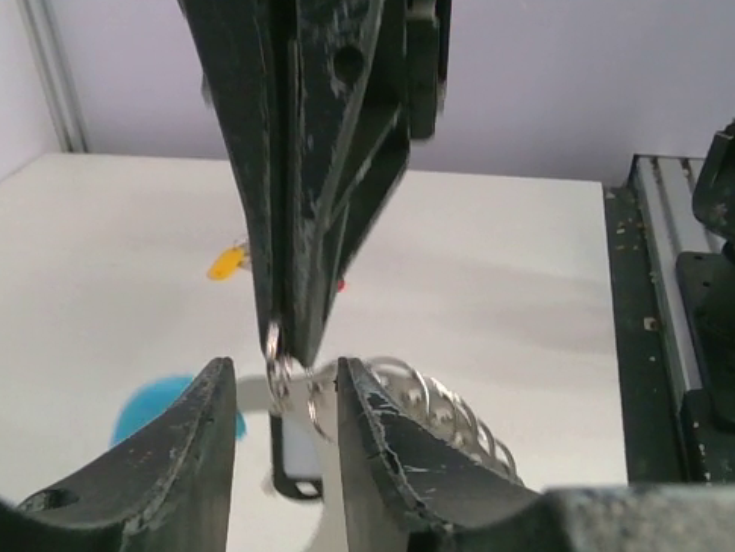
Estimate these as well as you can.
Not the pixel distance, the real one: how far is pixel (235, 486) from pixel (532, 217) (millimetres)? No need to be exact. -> 405 millimetres
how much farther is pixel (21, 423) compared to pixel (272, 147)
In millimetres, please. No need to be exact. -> 271 millimetres
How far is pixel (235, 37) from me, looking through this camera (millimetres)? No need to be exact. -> 150 millimetres
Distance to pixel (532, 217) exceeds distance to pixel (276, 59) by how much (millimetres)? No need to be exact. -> 504 millimetres
